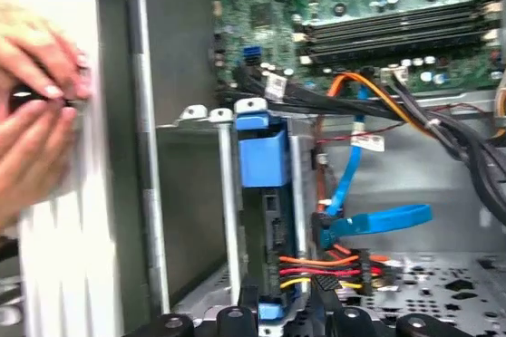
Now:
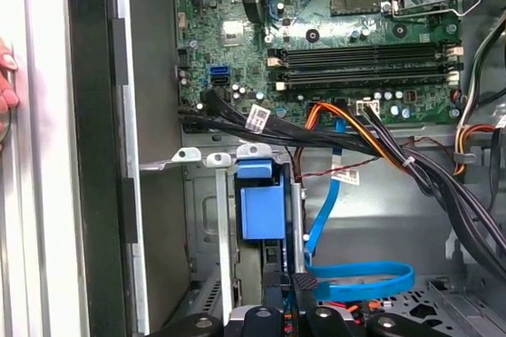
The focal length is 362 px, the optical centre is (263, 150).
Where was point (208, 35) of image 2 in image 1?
[241, 20]
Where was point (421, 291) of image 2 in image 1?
[464, 268]
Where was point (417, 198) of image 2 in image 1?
[458, 171]
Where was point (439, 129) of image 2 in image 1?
[481, 96]
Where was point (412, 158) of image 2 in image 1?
[436, 121]
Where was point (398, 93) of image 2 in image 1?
[429, 58]
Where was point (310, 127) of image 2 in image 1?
[332, 95]
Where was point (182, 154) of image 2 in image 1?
[191, 111]
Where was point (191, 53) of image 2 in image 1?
[227, 38]
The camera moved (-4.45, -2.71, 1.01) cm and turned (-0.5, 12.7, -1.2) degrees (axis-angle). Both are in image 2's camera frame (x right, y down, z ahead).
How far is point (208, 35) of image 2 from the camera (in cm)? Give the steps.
In image 1: (241, 20)
Lens distortion: small
Corrected for the turn = (241, 20) rotated by (0.5, -12.7, 1.2) degrees = (161, 10)
Parallax in x = 161 - 208 = -47 px
Pixels from centre = 161 - 263 = -102 px
Depth = (focal length × move right - pixels from centre × move ahead) / parallax = (362 × (-4.45) - (-102) × 1.01) / (-47) = (-1610.9 - (-103.02)) / (-47) = -1507.88 / (-47) = 32.1 cm
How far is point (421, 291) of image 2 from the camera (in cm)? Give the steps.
In image 1: (464, 268)
Lens distortion: small
Corrected for the turn = (464, 268) rotated by (0.5, -12.7, 1.2) degrees = (367, 257)
Parallax in x = 367 - 421 = -54 px
Pixels from centre = 367 - 263 = 104 px
Depth = (focal length × move right - pixels from centre × move ahead) / parallax = (362 × (-4.45) - 104 × 1.01) / (-54) = (-1610.9 - 105.04) / (-54) = -1715.94 / (-54) = 31.8 cm
